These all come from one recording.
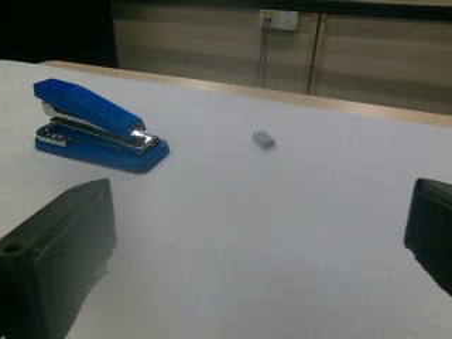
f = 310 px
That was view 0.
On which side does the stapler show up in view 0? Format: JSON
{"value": "left"}
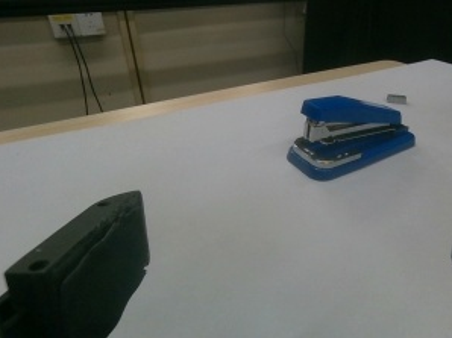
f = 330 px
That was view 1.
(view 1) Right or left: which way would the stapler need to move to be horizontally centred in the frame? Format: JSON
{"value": "left"}
